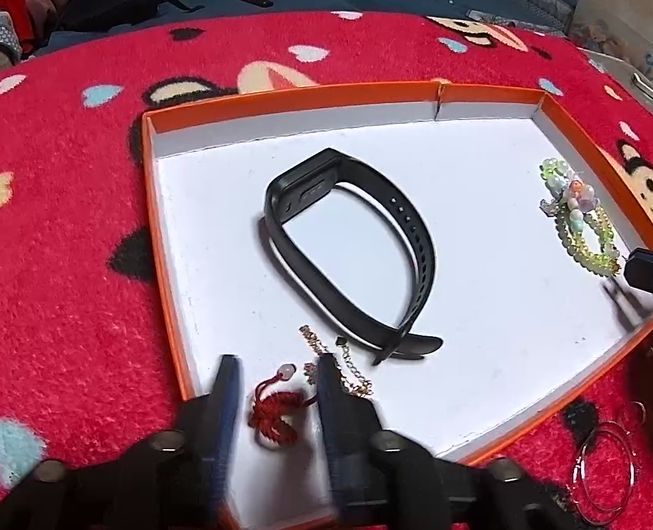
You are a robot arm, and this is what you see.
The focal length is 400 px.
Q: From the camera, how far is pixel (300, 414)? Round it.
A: 14 centimetres.
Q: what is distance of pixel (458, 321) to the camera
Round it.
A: 17 centimetres.
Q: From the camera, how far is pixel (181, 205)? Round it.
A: 18 centimetres.
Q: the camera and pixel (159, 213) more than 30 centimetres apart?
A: Nope.
